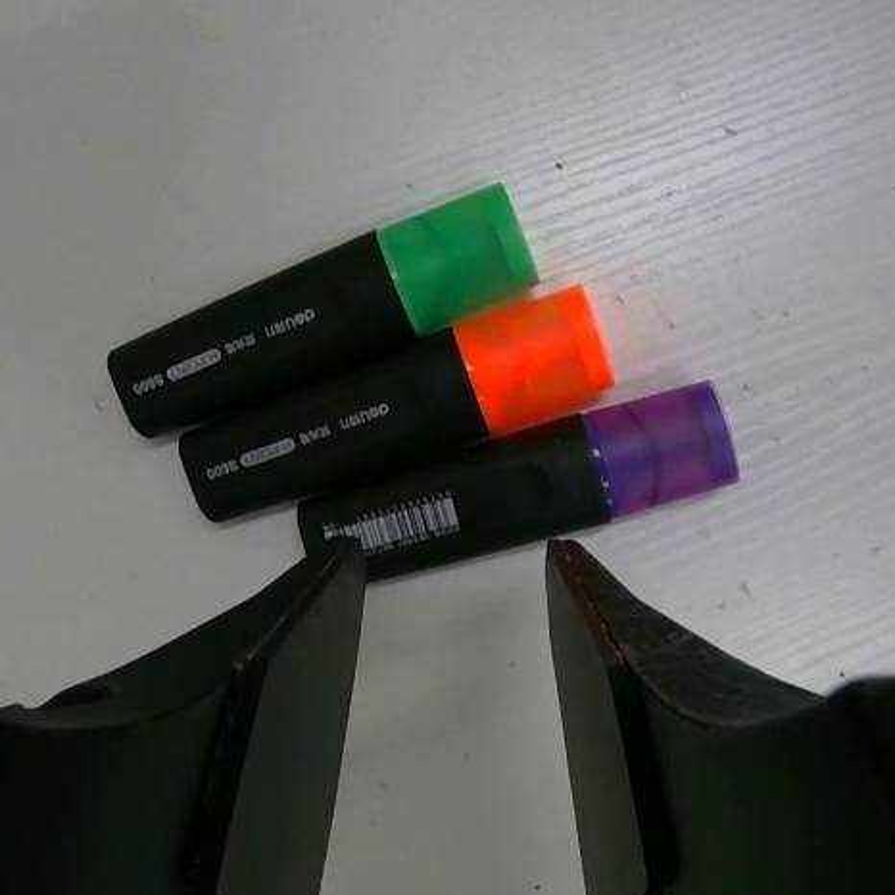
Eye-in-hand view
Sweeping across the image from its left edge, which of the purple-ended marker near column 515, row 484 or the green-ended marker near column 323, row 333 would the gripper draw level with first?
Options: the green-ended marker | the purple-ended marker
the green-ended marker
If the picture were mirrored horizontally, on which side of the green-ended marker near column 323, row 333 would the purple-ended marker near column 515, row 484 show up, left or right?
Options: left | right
left
